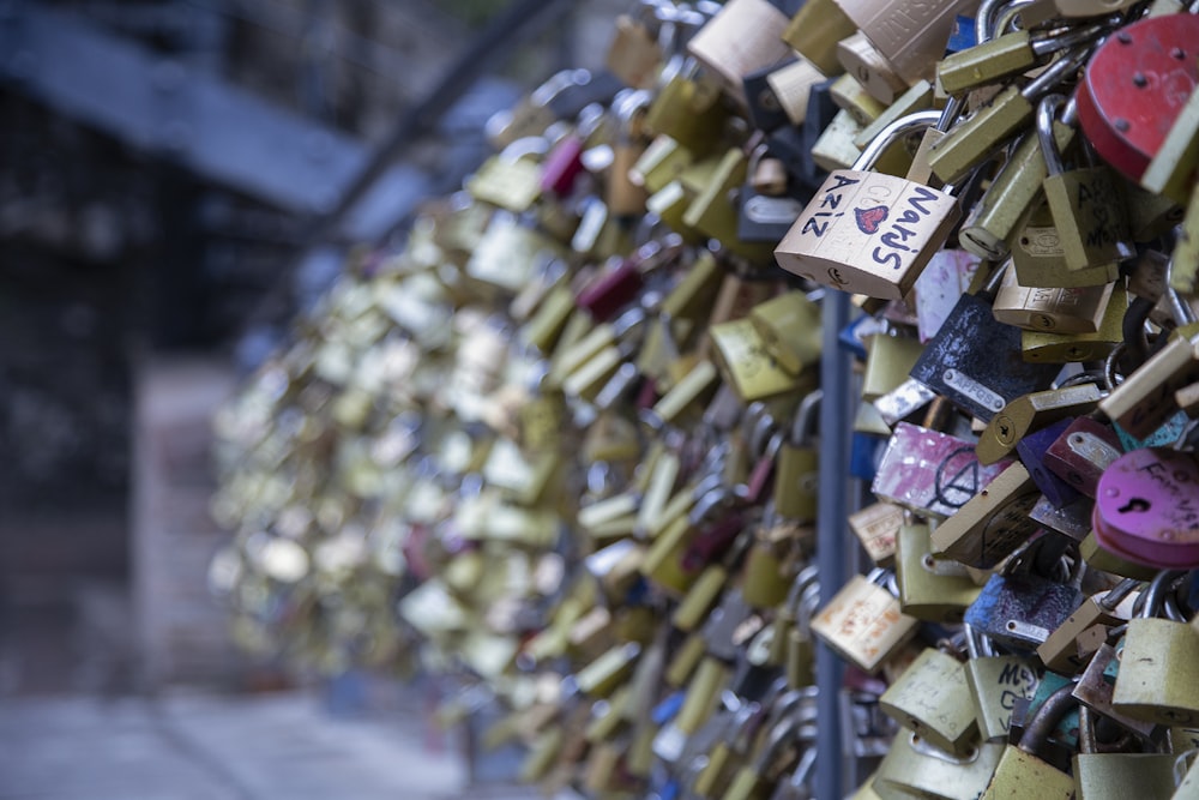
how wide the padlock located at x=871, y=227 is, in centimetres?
Around 4.2 cm across.
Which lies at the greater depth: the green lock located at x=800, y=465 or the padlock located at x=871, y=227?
The green lock lies farther out.
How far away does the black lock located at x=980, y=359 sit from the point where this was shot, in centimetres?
I'd estimate 70.3 cm.
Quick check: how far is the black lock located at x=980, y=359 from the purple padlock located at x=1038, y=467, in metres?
That's roughly 0.058 m.
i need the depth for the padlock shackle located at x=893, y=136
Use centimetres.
72.2 cm from the camera.
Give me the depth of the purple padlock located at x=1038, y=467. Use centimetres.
Depth: 65.6 cm.
